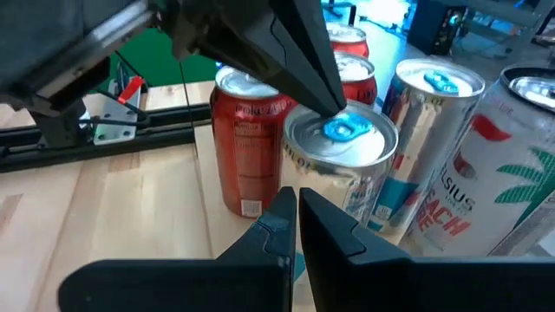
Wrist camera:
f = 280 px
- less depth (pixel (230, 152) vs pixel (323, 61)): pixel (323, 61)
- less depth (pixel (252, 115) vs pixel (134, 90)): pixel (252, 115)
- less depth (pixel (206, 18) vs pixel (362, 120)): pixel (206, 18)
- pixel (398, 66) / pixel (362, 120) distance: 80 millimetres
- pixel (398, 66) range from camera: 184 millimetres
